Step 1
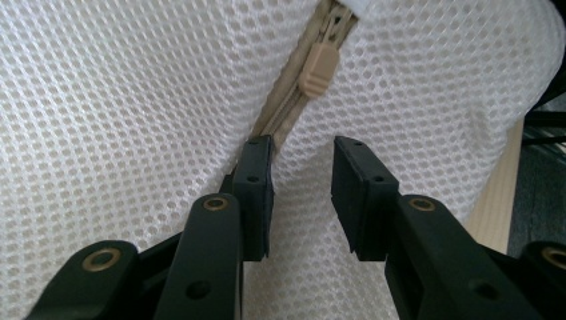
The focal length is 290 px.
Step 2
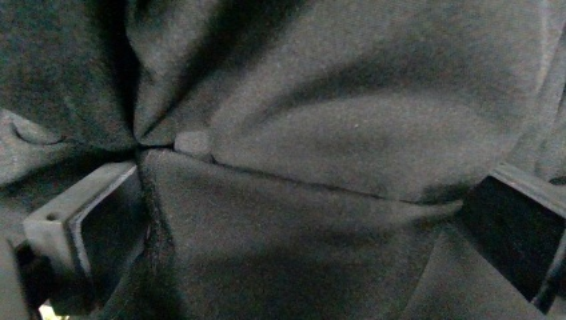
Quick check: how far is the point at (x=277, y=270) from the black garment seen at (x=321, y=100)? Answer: About 1.9 inches
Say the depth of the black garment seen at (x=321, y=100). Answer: About 2.7 inches
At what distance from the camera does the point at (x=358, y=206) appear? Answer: About 3.0 inches
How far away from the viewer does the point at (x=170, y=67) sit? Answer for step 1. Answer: About 4.7 inches
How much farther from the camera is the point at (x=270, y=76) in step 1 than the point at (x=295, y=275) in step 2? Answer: 1.5 inches
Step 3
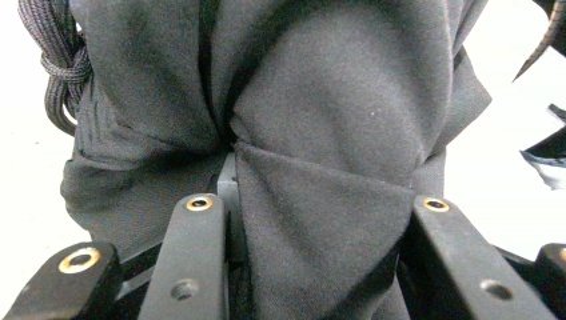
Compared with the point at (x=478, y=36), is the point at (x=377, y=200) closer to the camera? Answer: Yes
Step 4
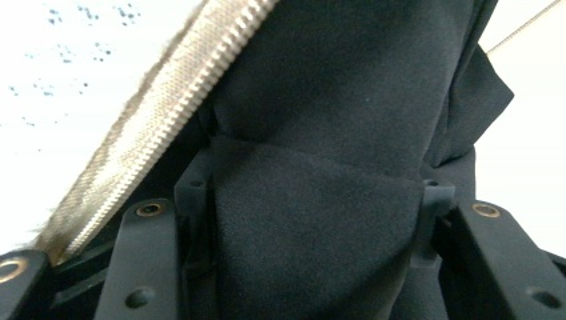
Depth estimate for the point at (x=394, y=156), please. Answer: About 2.9 inches
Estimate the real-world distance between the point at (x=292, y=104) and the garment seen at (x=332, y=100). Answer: About 0.4 inches
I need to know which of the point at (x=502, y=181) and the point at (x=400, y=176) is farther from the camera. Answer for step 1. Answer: The point at (x=502, y=181)
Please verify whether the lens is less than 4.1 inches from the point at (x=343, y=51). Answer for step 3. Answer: Yes
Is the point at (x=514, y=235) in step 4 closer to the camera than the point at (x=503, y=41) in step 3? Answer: Yes
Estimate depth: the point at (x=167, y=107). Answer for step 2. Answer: About 2.9 inches
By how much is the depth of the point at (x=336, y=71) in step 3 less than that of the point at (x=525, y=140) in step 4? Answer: 3.8 inches
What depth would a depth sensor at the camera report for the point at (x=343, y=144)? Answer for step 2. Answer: About 2.8 inches
